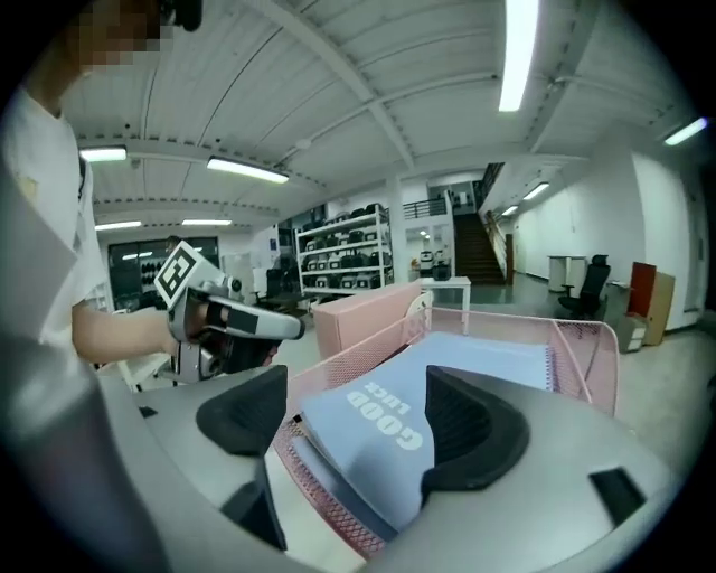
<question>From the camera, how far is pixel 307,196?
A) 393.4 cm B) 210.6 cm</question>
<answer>A)</answer>
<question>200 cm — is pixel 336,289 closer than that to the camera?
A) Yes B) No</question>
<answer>B)</answer>
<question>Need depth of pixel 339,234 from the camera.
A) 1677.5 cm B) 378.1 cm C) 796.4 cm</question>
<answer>B)</answer>
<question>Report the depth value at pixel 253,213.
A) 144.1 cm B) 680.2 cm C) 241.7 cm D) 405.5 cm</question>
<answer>D)</answer>
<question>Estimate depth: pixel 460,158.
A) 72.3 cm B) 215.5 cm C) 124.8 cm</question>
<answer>B)</answer>
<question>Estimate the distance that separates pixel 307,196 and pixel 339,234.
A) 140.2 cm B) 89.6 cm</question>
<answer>A)</answer>
